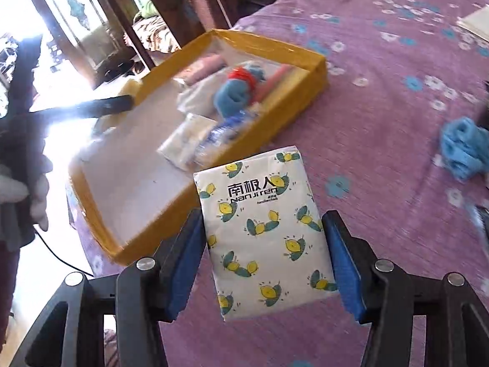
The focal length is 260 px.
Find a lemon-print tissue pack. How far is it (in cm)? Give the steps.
Location: (267, 227)
Endpoints: (208, 246), (321, 220)
Apparent size = sqrt((321 - 208)**2 + (246 - 220)**2) = 116 px
Actual size ~ 5.0 cm
Distance from the camera = focal length * actual size / apparent size = 260 * 5.0 / 116 = 11.2 cm
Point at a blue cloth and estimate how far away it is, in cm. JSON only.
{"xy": [465, 146], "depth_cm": 17.1}
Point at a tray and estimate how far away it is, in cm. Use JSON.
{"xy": [308, 84], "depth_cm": 28.0}
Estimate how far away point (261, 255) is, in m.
0.099
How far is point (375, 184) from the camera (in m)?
0.217
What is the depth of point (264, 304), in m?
0.090
